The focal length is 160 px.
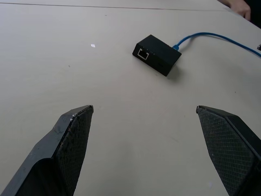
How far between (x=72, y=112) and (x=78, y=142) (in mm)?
15

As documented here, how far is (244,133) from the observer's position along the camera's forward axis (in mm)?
64

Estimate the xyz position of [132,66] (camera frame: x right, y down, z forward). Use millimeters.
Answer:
(3, -43, 217)

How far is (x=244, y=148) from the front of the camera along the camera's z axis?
6.0cm

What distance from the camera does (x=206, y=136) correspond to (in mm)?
91

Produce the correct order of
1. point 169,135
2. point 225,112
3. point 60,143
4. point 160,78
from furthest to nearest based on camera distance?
1. point 160,78
2. point 169,135
3. point 225,112
4. point 60,143

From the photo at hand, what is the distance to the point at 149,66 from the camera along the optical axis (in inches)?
8.98

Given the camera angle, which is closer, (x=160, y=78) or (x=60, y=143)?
(x=60, y=143)

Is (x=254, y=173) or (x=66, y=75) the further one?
(x=66, y=75)

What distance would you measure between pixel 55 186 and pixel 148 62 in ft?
0.645

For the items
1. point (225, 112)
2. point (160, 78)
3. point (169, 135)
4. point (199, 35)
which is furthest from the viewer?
point (199, 35)

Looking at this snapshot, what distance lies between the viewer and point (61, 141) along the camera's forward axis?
0.061 m

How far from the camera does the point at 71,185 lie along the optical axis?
0.225 feet

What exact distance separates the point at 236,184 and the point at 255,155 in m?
0.014

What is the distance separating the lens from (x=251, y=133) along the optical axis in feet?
0.213

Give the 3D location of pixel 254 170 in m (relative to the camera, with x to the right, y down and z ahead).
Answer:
(0.049, 0.028, 0.062)

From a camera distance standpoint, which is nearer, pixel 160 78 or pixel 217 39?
pixel 160 78

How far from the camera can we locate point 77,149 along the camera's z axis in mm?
75

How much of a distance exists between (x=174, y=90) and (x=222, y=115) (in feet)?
0.468

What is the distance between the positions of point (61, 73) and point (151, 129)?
0.368 feet

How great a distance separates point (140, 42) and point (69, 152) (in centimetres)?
19.6

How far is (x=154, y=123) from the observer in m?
0.165

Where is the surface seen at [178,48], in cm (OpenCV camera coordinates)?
(8.3, -8.6, 27.7)
